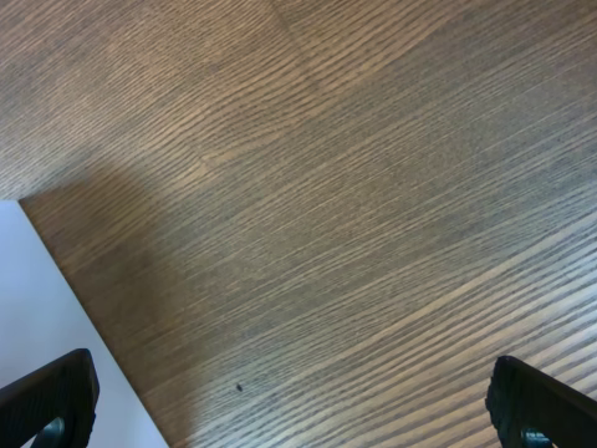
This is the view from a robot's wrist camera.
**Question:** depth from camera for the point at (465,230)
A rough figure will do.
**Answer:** Roughly 21 cm

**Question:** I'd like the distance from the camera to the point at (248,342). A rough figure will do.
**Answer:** Roughly 23 cm

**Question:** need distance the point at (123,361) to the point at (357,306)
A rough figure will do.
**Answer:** Roughly 14 cm

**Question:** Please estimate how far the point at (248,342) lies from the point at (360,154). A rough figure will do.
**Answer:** Roughly 12 cm

